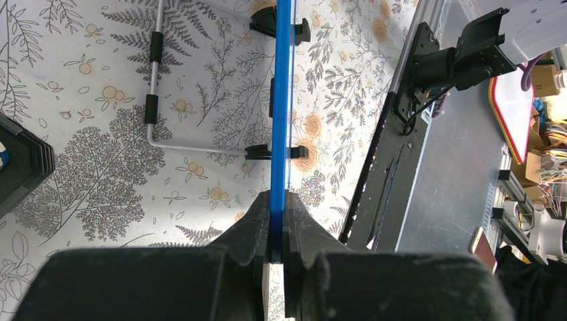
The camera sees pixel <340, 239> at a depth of 41.8cm.
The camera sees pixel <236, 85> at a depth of 31.2cm.
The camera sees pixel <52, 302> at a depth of 3.1cm.
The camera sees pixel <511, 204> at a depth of 78.9cm.
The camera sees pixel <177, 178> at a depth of 27.6cm.
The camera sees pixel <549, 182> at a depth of 245.2cm.
